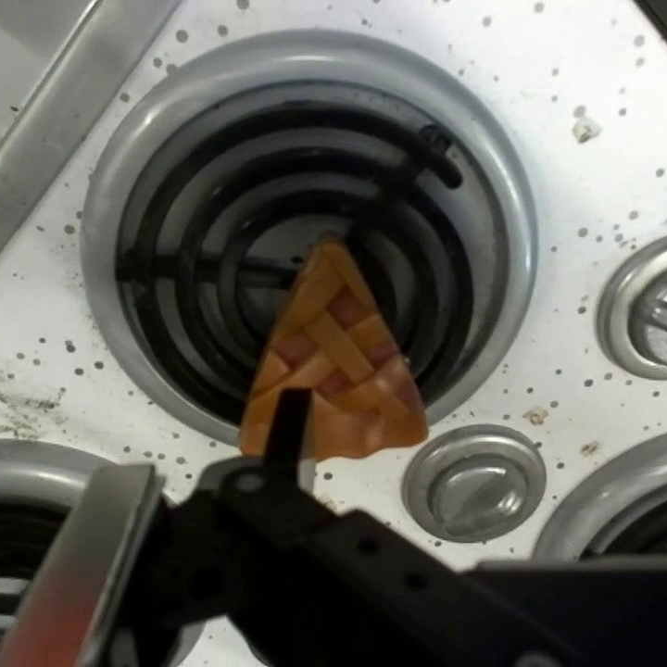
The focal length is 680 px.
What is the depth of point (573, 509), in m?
0.26
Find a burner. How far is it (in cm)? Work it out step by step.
Position in the image: (308, 137)
Endpoints: (84, 256), (530, 207)
Span in pixels = √((530 − 84)² + (256 − 207)²) = 449 px
True span ≈ 12.9 cm
Depth = focal length × true span ÷ span in pixels = 680 × 12.9 ÷ 449 = 19.5 cm
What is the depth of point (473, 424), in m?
0.24
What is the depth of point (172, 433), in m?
0.23
